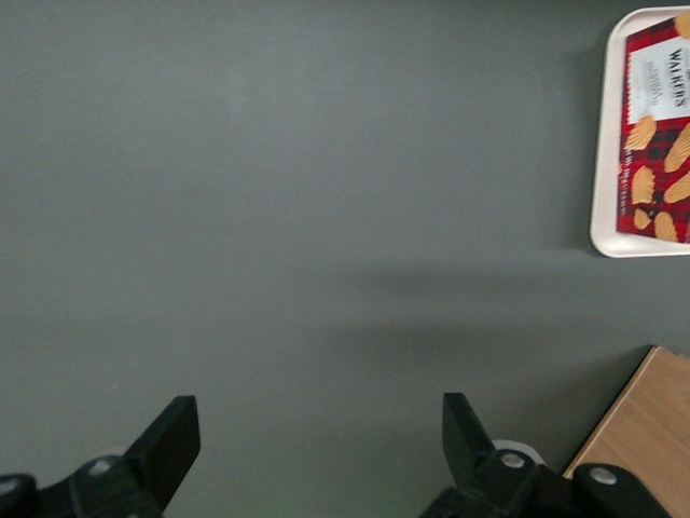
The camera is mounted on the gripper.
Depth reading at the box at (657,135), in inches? Around 17.0 inches
